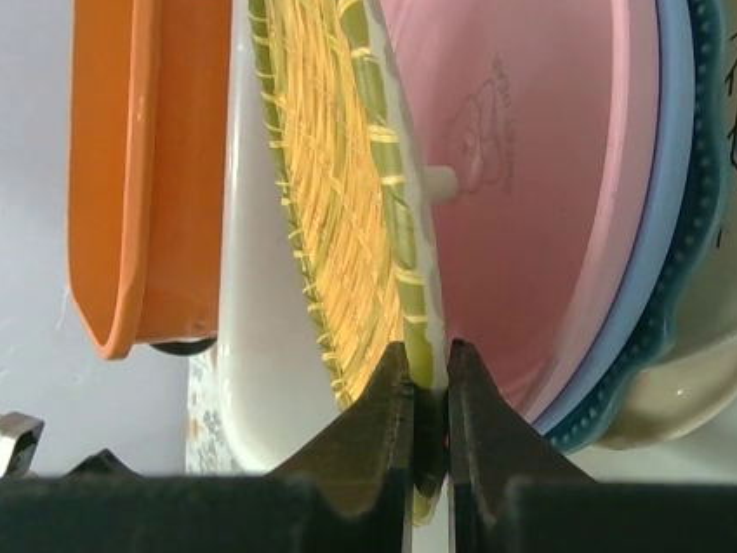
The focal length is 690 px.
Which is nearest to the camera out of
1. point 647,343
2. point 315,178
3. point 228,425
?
point 647,343

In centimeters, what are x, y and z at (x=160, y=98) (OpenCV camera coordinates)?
(-10.0, -8.7, 34.3)

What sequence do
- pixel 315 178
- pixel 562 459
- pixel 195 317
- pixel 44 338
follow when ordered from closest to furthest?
pixel 562 459
pixel 315 178
pixel 195 317
pixel 44 338

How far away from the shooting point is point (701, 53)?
0.471 ft

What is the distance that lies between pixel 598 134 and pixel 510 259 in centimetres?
4.6

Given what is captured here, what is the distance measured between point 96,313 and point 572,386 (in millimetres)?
410

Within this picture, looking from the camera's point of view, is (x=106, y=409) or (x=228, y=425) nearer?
(x=228, y=425)

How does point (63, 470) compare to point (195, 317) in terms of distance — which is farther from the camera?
point (63, 470)

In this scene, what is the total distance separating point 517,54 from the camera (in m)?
0.191

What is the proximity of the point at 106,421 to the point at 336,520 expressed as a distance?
960 mm

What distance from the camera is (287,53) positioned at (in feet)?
0.731

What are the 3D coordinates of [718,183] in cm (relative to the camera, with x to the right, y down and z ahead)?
(8.0, -2.1, 14.7)

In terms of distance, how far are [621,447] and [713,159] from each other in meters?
0.150

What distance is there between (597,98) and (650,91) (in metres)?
0.035

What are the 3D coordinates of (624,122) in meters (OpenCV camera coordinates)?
(0.049, -0.030, 0.126)

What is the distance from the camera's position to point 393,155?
0.105m

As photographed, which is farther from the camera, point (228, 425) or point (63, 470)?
point (63, 470)

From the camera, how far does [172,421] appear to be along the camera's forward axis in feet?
3.149

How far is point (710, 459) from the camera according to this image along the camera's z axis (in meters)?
0.241

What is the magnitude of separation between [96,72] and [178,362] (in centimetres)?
47.3

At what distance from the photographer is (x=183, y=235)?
0.366 m

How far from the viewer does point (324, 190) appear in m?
0.216

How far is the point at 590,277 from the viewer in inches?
5.41
